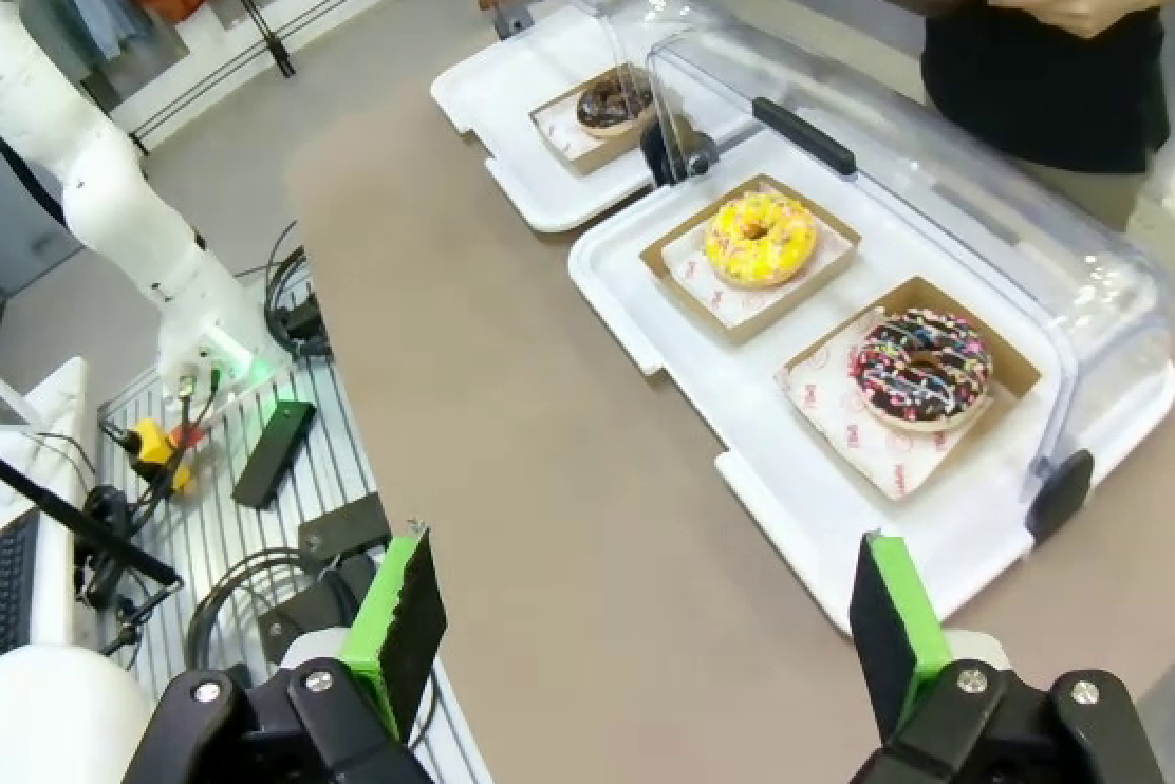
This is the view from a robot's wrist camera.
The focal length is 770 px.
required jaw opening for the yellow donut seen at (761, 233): 9 centimeters
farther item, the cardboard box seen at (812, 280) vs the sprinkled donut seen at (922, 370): the cardboard box
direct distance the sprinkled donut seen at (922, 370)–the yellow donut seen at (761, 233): 20 centimeters
